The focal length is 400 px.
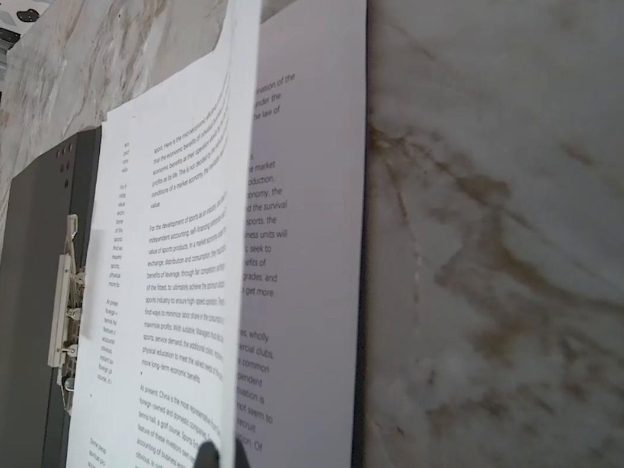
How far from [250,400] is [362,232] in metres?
0.08

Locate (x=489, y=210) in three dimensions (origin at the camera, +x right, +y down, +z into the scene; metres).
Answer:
(0.046, -0.006, 0.121)

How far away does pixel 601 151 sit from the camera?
0.361 feet

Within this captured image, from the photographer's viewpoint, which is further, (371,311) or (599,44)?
(371,311)

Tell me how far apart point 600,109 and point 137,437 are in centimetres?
22.3

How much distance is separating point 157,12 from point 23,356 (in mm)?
295

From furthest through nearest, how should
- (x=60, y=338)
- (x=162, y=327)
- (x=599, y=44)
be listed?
(x=60, y=338) > (x=162, y=327) > (x=599, y=44)

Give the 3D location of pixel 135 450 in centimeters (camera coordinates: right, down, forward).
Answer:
(-9.5, 10.9, 19.6)

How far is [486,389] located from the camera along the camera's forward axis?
0.12 metres

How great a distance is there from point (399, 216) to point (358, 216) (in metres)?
0.01

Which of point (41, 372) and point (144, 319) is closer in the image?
point (144, 319)

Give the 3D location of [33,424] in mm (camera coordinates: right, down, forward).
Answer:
(-222, 145, 276)

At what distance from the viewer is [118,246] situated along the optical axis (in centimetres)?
23.4

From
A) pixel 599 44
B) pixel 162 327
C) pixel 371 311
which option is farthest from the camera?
pixel 162 327

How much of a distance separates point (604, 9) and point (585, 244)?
0.05 metres

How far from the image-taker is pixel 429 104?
0.14 metres

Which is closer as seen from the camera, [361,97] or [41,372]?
[361,97]

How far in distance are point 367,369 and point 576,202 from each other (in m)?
0.07

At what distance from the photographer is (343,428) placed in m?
0.13

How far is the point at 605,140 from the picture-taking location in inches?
4.33

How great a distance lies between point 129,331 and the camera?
21.5 centimetres

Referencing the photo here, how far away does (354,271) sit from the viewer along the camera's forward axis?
13.8 centimetres

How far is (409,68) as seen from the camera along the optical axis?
140 mm
